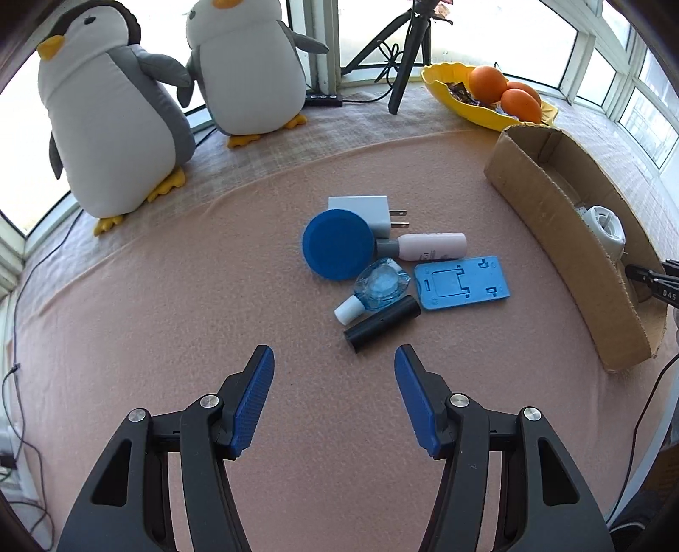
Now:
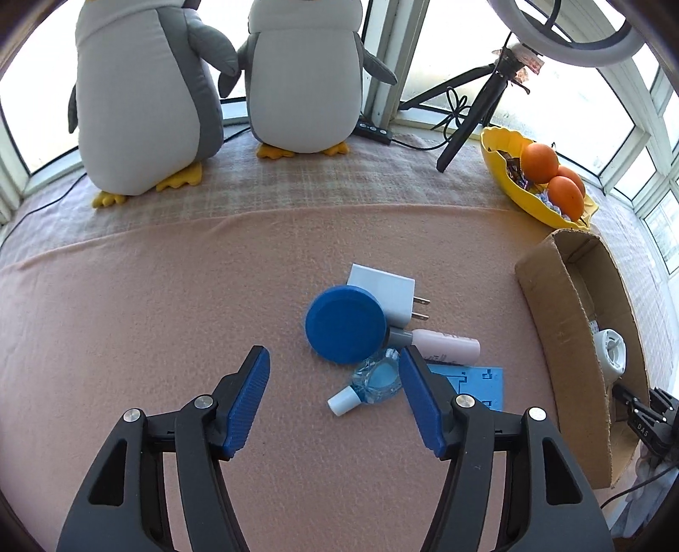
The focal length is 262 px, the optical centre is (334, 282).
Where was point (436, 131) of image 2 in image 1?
[380, 83]
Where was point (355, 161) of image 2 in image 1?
[314, 126]
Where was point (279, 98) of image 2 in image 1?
[232, 93]
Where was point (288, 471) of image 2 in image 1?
[318, 394]
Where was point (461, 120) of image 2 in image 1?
[398, 66]
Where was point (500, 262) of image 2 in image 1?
[469, 171]
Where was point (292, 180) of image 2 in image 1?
[263, 156]
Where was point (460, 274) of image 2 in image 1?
[432, 188]
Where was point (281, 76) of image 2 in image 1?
[229, 74]
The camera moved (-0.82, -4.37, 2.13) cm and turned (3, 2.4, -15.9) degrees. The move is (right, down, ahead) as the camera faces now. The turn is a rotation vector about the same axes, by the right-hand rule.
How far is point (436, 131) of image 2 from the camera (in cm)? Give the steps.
Match in image 1: (380, 83)
Lens distortion: too large to triangulate
Estimated depth ~ 34.3 cm
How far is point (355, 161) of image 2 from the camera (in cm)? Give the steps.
Match in image 1: (314, 126)
Lens distortion: too large to triangulate
Estimated depth ~ 27.4 cm
